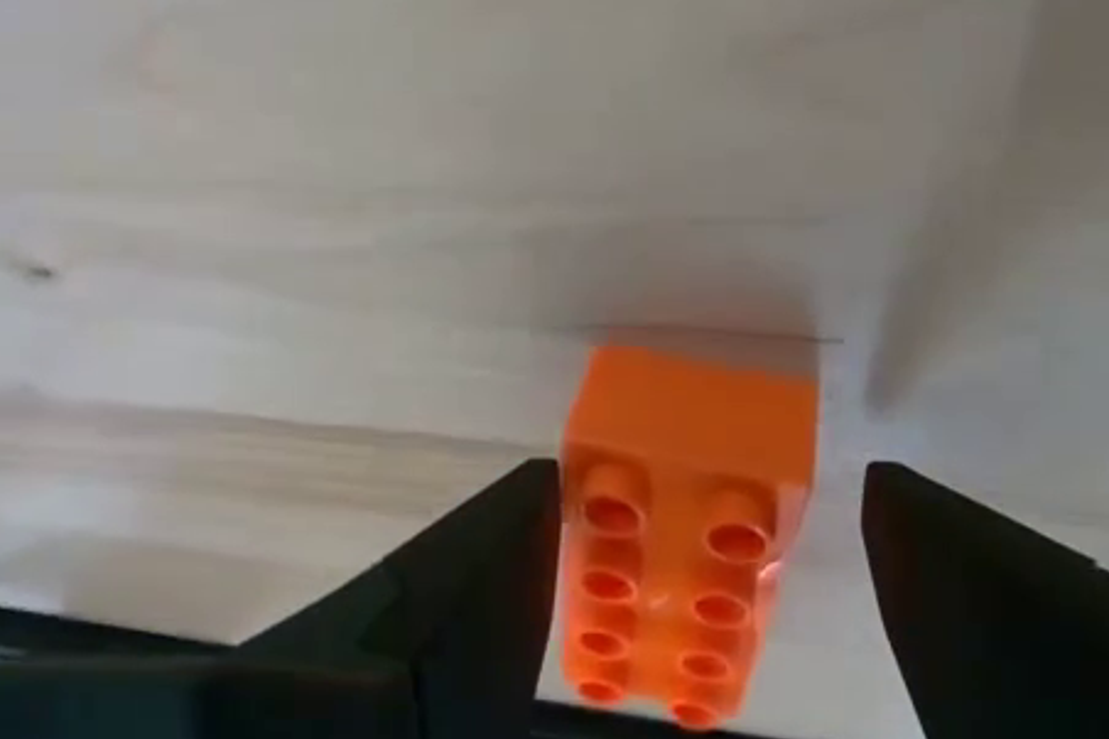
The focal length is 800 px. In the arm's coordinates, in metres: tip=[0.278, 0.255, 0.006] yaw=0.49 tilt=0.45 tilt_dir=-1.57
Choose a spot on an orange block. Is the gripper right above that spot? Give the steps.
Orange block: at (683, 536)
Going straight down, the gripper lands at: (721, 484)
Offset right in the picture ≈ -0.003 m
Offset up in the picture ≈ 0.001 m
Picture right, in the arm's axes = (cos(yaw), sin(yaw)) = (cos(0.49), sin(0.49)) = (0.882, 0.471)
Picture up, in the arm's axes = (-sin(yaw), cos(yaw)) = (-0.471, 0.882)
Move = offset right × picture right + offset up × picture up = -0.003 × (0.882, 0.471) + 0.001 × (-0.471, 0.882) = (-0.003, -0.001) m
Target = tip + move = (0.278, 0.255) + (-0.003, -0.001) = (0.275, 0.254) m
Length of the move = √((-0.003)² + (-0.001)²) = 0.003 m
Lined up (within 0.02 m)? 0.003 < 0.02, so yes
